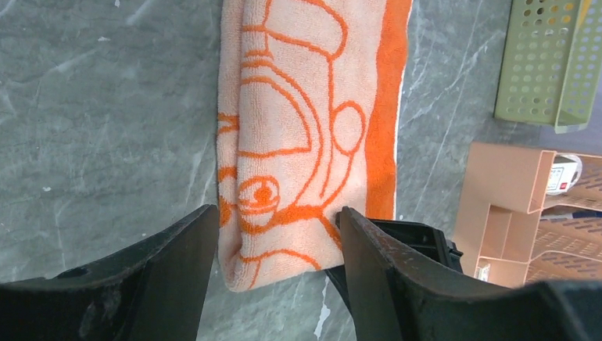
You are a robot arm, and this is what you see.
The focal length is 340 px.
more distant: point <571, 117> or point <367, 69>: point <571, 117>
estimated depth of point <178, 210>: 8.7in
nearest to cam (point <35, 129>|point <120, 289>): point <120, 289>
